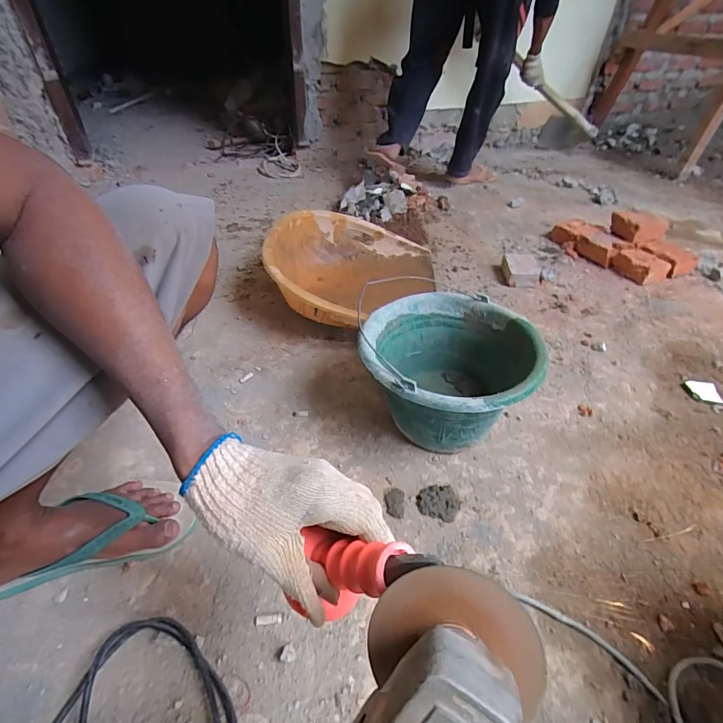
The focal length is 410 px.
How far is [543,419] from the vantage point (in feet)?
2.313

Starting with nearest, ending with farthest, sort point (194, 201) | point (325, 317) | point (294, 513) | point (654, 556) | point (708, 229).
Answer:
point (294, 513), point (194, 201), point (654, 556), point (325, 317), point (708, 229)

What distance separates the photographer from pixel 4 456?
1.018 feet

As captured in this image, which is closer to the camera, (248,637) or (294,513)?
(294,513)

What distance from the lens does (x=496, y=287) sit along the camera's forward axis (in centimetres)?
97.9

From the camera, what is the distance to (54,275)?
0.926 feet

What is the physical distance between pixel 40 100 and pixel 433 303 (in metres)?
1.406

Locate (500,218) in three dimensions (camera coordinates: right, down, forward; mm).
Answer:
(417, -435, 1226)

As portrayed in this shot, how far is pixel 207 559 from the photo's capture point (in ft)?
1.773

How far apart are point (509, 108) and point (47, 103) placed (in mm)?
1583

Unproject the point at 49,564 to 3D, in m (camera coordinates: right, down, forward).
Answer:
(-0.373, 0.241, 0.492)

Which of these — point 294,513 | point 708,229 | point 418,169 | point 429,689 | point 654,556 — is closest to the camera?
point 429,689

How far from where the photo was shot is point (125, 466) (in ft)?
2.044

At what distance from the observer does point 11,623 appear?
1.534 ft

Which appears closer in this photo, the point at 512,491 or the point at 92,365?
the point at 92,365

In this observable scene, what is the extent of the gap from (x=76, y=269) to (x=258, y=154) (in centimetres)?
149.7

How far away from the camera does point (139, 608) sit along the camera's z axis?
1.606 ft

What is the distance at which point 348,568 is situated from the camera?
28.3 cm

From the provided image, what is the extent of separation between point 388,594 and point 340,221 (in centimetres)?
89.2

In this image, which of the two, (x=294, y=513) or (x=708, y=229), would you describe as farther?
(x=708, y=229)

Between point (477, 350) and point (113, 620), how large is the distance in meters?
0.617

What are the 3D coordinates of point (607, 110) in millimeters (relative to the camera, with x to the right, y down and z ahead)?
(906, -932, 1491)

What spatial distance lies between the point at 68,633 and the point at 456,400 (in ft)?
1.698
